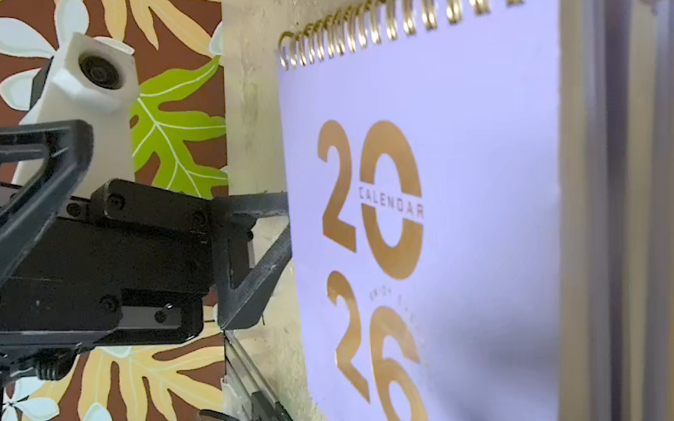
Prompt: hey which is further back, the spot at (153, 36) or the top calendar at (446, 255)
Response: spot at (153, 36)

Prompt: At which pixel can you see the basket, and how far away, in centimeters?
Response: Basket not found.

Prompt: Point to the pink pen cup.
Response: Not in the image.

